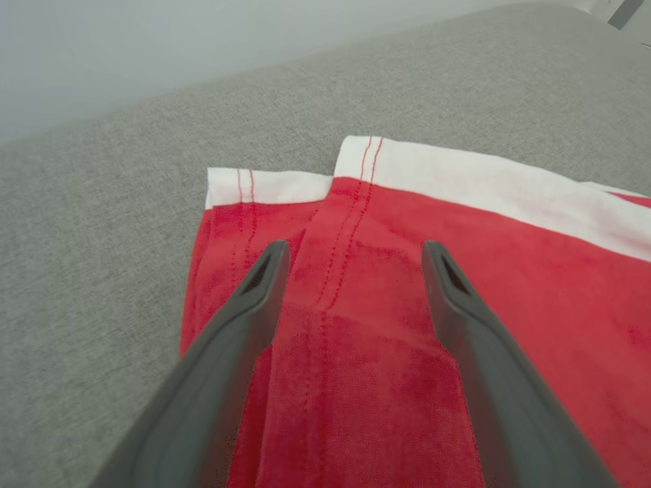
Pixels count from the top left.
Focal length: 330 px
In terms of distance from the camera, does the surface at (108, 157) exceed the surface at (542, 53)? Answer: No
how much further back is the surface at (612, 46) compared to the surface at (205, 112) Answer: Roughly 8.4 centimeters
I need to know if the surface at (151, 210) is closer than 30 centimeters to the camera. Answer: Yes
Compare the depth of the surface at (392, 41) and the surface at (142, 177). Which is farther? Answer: The surface at (392, 41)
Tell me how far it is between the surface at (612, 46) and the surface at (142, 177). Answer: Roughly 39.6 centimeters
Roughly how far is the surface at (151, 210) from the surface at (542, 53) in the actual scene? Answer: Roughly 30.3 centimeters
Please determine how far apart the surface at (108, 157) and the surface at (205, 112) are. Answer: Roughly 5.4 centimeters
